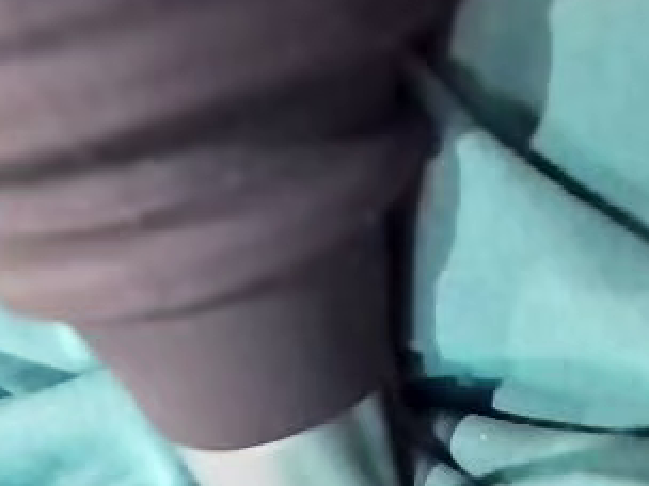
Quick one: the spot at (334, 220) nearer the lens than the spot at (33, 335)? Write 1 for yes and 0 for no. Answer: 1
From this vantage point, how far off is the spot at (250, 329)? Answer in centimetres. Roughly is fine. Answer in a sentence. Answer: The spot at (250, 329) lies at roughly 6 centimetres from the camera.
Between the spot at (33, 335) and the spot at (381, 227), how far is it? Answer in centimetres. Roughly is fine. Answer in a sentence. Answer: The distance separating the spot at (381, 227) and the spot at (33, 335) is roughly 5 centimetres.
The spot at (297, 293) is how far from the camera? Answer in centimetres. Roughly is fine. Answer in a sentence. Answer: In camera coordinates, the spot at (297, 293) has a depth of 6 centimetres.
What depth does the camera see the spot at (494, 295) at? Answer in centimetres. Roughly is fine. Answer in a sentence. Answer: Along the camera's viewing axis, the spot at (494, 295) is 6 centimetres out.
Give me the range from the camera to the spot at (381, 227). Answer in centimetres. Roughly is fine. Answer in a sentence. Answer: The spot at (381, 227) has a depth from the camera of 7 centimetres.
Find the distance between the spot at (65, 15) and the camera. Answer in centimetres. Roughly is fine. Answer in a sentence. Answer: By my estimate, the spot at (65, 15) is 5 centimetres from the camera.
